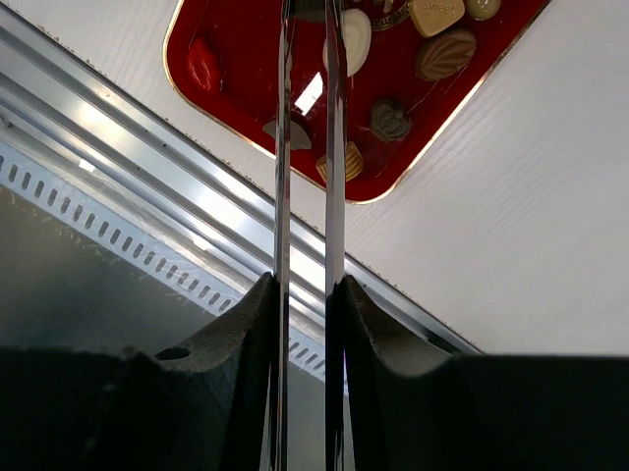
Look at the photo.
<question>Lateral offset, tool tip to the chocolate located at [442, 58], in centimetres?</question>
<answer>7.4 centimetres to the right.</answer>
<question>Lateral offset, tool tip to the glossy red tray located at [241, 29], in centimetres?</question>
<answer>4.3 centimetres to the left.</answer>
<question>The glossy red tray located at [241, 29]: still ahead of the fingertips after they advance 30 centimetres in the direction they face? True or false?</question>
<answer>False.</answer>
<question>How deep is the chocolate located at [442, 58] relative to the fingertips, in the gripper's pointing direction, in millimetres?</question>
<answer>133 millimetres.</answer>
